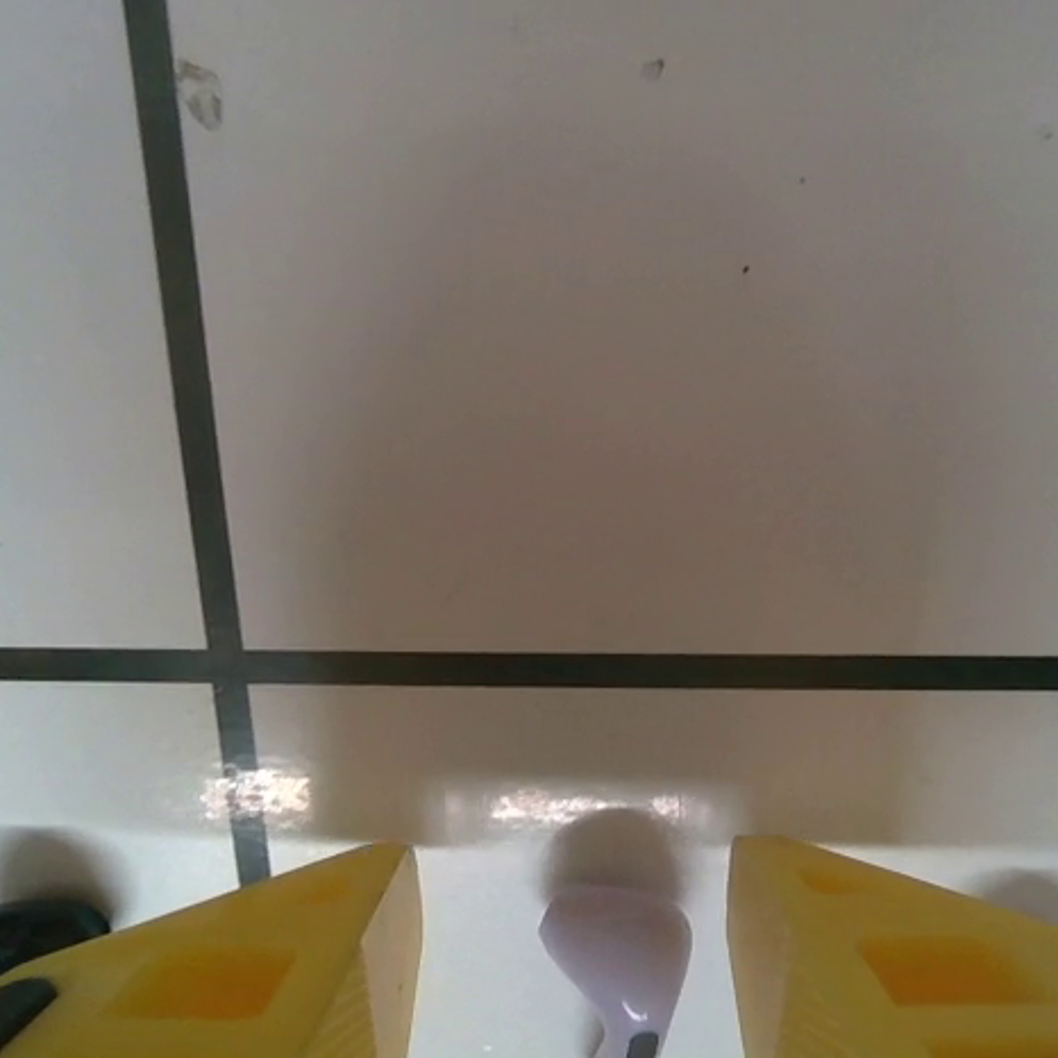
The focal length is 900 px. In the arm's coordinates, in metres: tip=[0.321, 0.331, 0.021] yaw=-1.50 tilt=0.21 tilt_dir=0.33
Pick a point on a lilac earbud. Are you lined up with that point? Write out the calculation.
Lilac earbud: at (618, 966)
Where the gripper would land: (576, 841)
Offset right in the image ≈ 0.004 m
Offset up in the image ≈ -0.014 m
Image right, in the arm's axes = (cos(yaw), sin(yaw)) = (cos(-1.50), sin(-1.50)) = (0.071, -0.997)
Image up, in the arm's axes = (-sin(yaw), cos(yaw)) = (0.997, 0.071)
Move = offset right × image right + offset up × image up = 0.004 × (0.071, -0.997) + (-0.014) × (0.997, 0.071) = (-0.014, -0.005) m
New position = tip + move = (0.321, 0.331) + (-0.014, -0.005) = (0.307, 0.326) m
Distance to move = √((-0.014)² + (-0.005)²) = 0.015 m
Lined up (within 0.02 m)? 0.015 < 0.02, so yes
